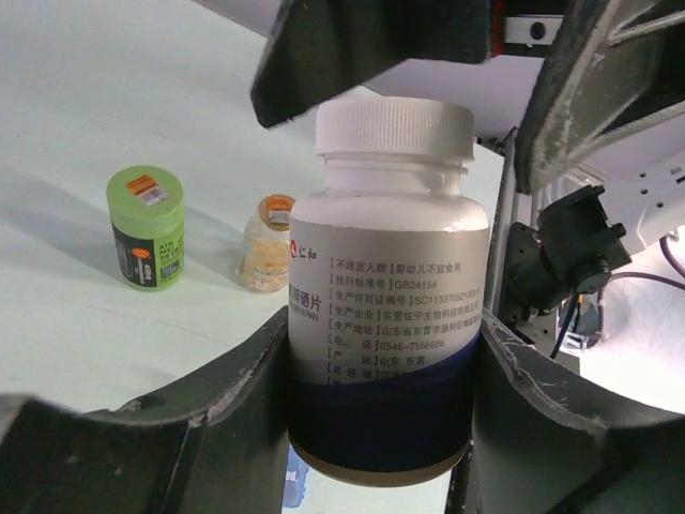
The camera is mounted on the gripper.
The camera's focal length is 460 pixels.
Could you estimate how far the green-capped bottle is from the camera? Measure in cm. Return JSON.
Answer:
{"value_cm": 32.2}
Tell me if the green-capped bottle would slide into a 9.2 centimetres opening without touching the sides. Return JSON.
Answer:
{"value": true}
